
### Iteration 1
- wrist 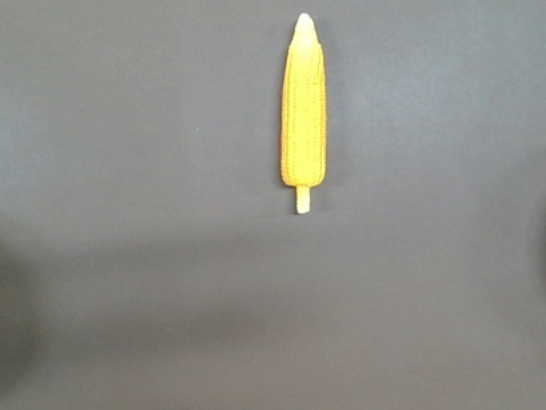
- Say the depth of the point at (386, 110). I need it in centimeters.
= 58.4

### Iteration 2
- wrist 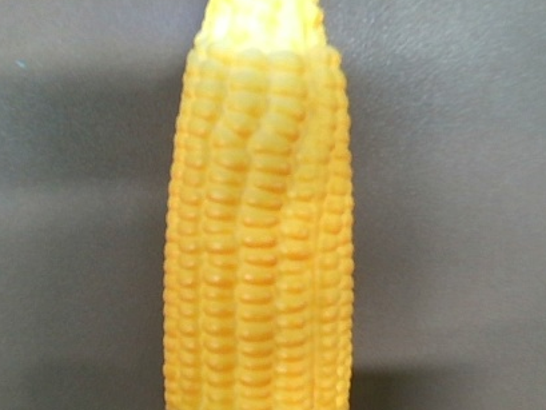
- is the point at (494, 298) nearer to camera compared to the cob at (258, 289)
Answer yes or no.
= no
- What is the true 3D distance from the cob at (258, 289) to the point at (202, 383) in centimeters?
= 2.8
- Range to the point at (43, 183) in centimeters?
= 14.4

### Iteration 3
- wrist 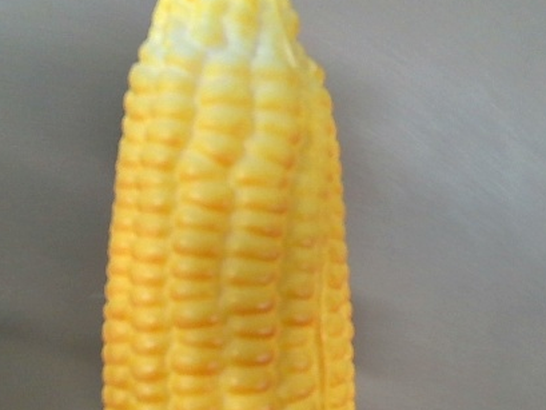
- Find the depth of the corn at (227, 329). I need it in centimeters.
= 8.6

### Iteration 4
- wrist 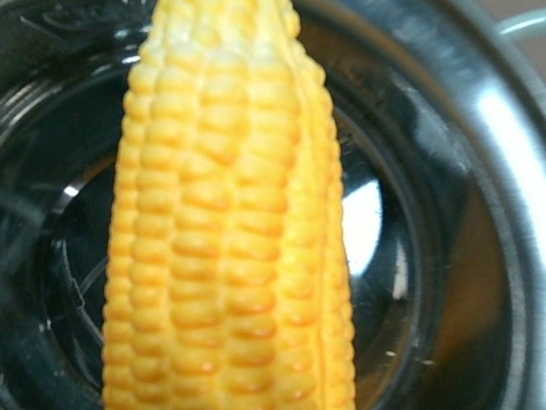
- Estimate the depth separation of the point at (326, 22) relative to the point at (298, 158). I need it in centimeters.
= 3.9

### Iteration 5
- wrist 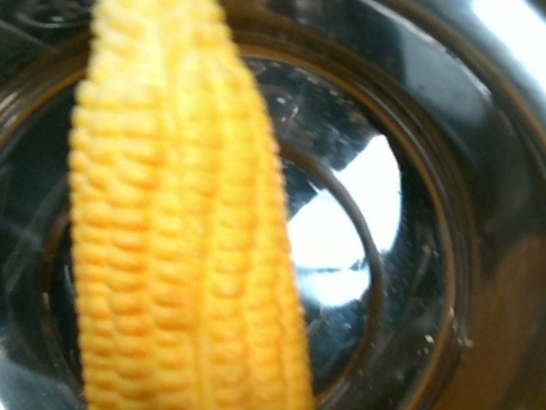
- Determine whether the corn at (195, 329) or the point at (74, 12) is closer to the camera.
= corn at (195, 329)
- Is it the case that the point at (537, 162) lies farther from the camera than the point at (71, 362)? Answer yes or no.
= no
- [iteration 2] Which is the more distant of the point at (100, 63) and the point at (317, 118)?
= point at (100, 63)
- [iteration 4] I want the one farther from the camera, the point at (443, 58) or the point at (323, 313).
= point at (443, 58)
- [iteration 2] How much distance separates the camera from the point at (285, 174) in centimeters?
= 11.4
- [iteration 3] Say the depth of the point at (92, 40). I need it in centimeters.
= 19.9
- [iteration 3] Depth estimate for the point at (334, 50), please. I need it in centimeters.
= 19.1
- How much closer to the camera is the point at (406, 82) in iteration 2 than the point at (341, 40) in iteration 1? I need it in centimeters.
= 44.5
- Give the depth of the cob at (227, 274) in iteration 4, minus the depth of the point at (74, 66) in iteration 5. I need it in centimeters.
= -8.5
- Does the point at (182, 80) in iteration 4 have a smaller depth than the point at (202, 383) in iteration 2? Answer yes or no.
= yes
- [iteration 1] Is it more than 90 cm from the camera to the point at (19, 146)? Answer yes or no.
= no
